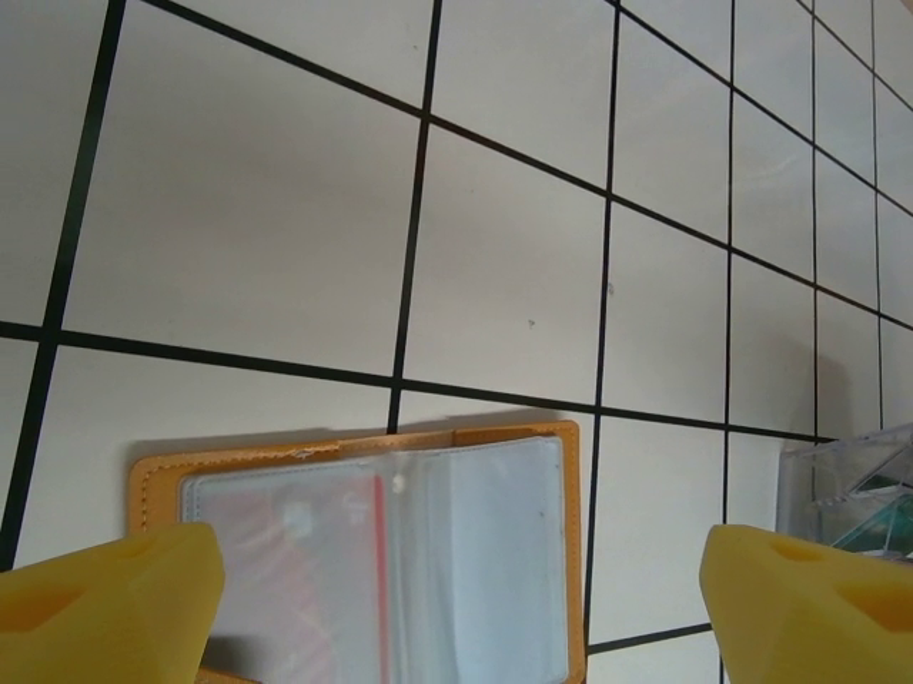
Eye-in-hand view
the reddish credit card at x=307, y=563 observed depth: 16.5 cm
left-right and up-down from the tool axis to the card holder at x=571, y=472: 4.5 cm to the right, 7.4 cm down
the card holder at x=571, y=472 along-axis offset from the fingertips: 11.2 cm
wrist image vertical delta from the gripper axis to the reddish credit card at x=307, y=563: 5.9 cm down
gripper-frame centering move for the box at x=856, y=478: 21.7 cm to the right, 12.8 cm down
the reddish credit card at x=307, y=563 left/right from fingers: 4.5 cm to the left
